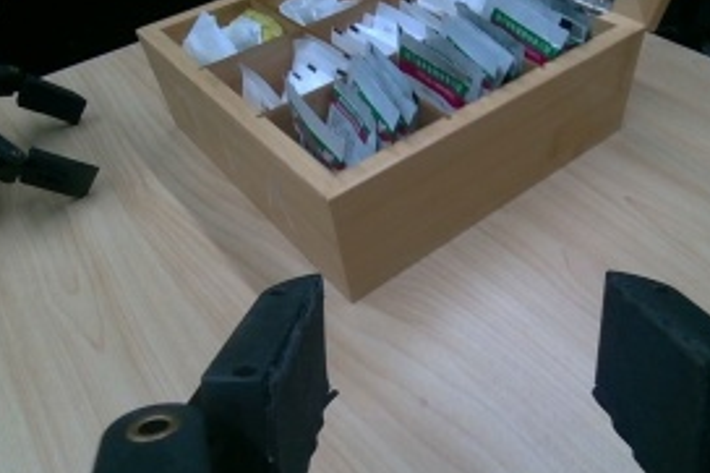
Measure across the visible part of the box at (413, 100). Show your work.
Physical size ≈ 28.6 cm
Endpoints: (226, 172), (665, 4)
Size in pixels = √((665 − 226)² + (172 − 4)²) = 470 px
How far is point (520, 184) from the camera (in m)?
0.348
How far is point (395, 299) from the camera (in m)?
0.306
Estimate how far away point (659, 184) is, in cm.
35.5
